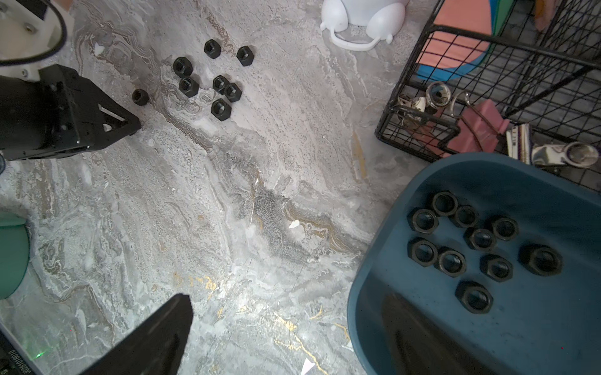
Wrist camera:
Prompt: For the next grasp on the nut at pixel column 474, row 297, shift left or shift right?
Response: I'm going with right.

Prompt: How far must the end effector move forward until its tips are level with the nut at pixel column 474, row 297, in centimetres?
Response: 5.9 cm forward.

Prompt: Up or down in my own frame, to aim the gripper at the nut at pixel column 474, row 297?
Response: It's down.

